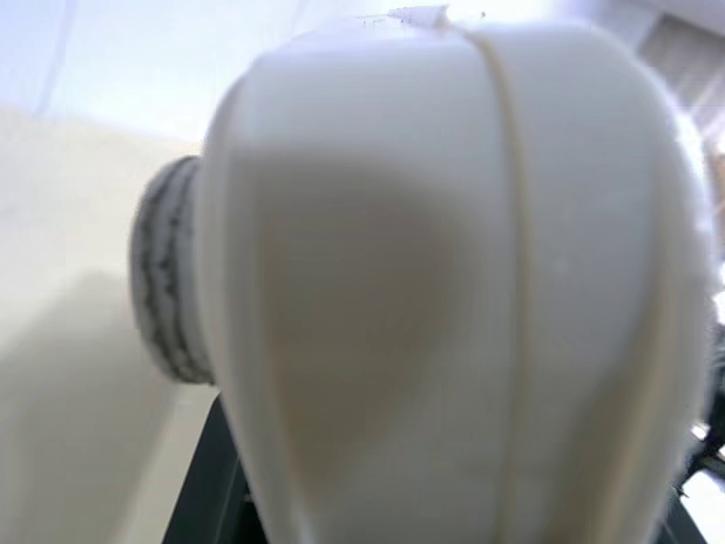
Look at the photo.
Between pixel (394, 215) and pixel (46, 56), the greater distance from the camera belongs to pixel (46, 56).
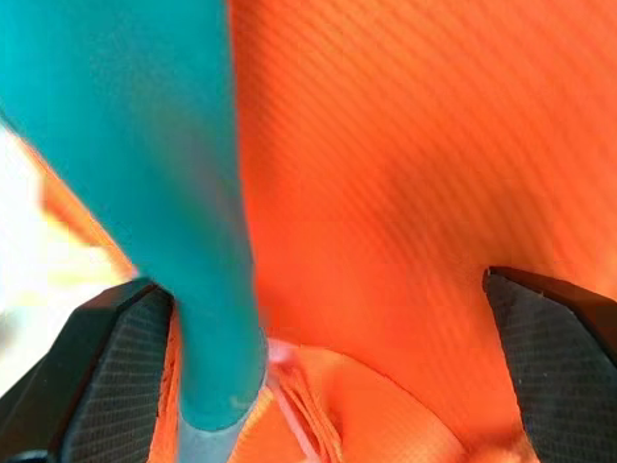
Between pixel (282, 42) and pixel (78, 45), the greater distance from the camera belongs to pixel (282, 42).
